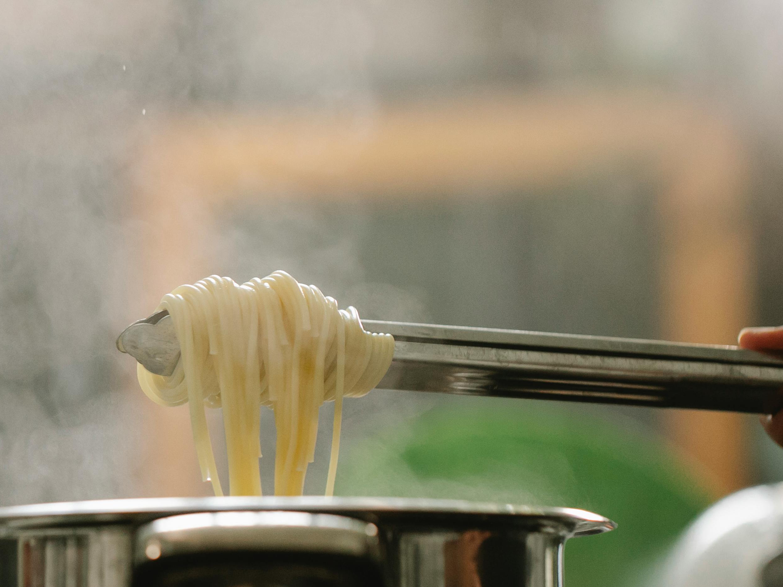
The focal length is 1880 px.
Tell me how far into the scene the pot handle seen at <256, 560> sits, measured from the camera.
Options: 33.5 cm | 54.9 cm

54.9 cm

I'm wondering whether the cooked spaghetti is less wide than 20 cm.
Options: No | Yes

Yes

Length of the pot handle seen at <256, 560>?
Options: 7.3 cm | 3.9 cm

7.3 cm

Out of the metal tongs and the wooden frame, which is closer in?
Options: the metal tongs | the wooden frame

the metal tongs

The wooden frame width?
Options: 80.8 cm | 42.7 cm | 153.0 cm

42.7 cm

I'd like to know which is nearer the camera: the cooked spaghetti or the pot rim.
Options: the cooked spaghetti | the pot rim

the pot rim

